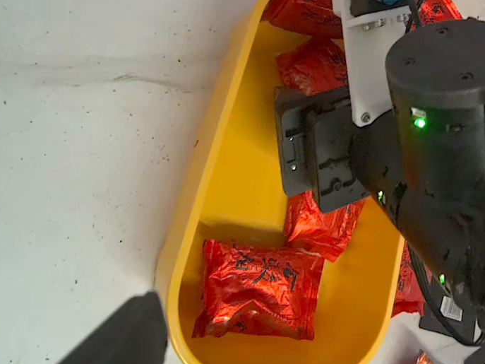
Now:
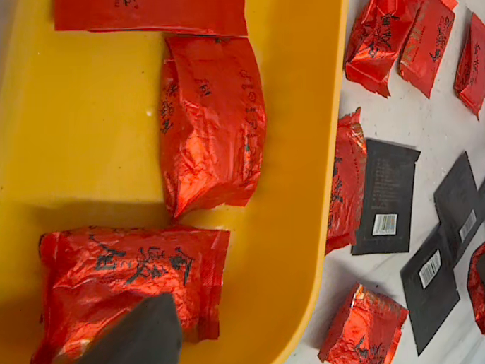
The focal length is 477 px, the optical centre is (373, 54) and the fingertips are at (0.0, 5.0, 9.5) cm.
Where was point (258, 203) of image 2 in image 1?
[348, 253]
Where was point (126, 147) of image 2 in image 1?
[269, 190]
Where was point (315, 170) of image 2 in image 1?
[392, 236]
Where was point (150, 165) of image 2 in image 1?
[280, 204]
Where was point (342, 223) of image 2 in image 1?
[411, 291]
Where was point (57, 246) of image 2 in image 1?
[213, 249]
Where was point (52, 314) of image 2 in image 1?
[207, 295]
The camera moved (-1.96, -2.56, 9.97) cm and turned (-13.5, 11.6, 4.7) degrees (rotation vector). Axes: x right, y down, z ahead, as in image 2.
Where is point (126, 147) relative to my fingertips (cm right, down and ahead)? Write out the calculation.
Match in image 1: (269, 190)
Lens distortion: small, but non-square pixels can throw off triangulation
Depth: about 25.0 cm
Right of the camera: about -13.0 cm
Down from the camera: about 4.5 cm
From the fingertips = (right, down, depth) - fingertips = (-13.0, 4.5, 25.0) - (0.0, 5.0, 9.5) = (-13.0, -0.5, 15.5) cm
Would closing now pinch that exact spot? no
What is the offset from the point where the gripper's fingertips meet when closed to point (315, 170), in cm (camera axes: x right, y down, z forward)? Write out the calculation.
Match in image 1: (392, 236)
Lens distortion: small, but non-square pixels can throw off triangulation
Depth: about 28.0 cm
Right of the camera: about -3.4 cm
Down from the camera: about 6.4 cm
From the fingertips = (right, down, depth) - fingertips = (-3.4, 6.4, 28.0) - (0.0, 5.0, 9.5) = (-3.4, 1.4, 18.5) cm
Would closing now pinch that exact spot? no
